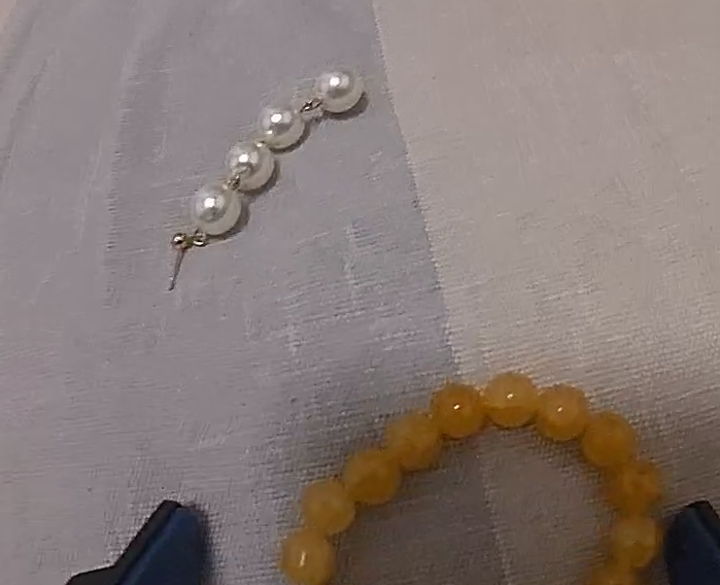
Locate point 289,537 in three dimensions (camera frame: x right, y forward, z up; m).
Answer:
(-0.013, 0.107, -0.043)

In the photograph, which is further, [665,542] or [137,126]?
[137,126]

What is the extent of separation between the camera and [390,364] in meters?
0.12

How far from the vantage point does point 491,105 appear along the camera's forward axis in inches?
5.69

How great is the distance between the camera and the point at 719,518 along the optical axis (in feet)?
0.29

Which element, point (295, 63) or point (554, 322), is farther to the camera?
point (295, 63)

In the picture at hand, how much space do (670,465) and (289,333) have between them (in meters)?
0.08

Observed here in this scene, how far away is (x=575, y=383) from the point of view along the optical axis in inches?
4.45

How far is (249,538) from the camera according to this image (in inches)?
4.43

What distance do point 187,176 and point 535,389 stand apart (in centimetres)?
9.6

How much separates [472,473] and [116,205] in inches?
4.20

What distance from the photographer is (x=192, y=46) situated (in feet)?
0.57

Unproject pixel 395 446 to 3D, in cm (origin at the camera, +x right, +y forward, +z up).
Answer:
(0.6, 11.1, -2.7)

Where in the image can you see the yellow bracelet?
[474, 559]

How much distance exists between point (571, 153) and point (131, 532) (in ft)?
0.41

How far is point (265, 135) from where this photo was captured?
0.492 ft

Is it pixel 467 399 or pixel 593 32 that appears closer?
pixel 467 399

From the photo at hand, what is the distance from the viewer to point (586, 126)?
0.14m
